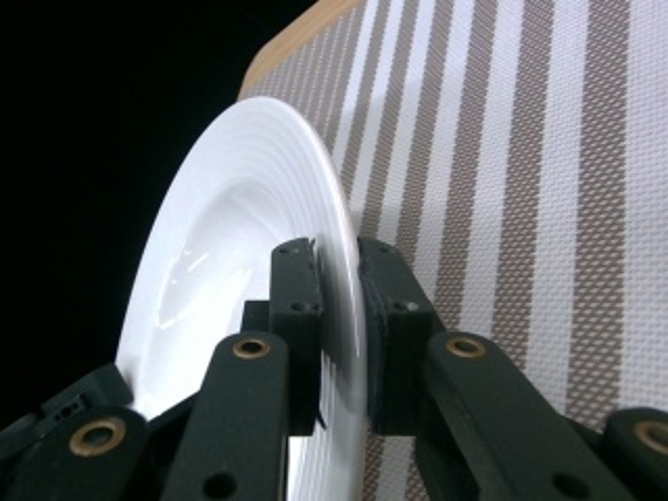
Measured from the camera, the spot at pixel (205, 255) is 21.6 centimeters away.
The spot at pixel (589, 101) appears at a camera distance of 14.2 centimeters.
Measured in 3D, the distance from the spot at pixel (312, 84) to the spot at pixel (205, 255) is 14.1 centimeters.
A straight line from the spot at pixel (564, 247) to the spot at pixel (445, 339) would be 7.5 centimeters long.
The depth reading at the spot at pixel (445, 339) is 7.5 centimeters.
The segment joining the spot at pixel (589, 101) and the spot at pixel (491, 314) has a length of 7.0 centimeters.
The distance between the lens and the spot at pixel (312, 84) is 29.1 centimeters.
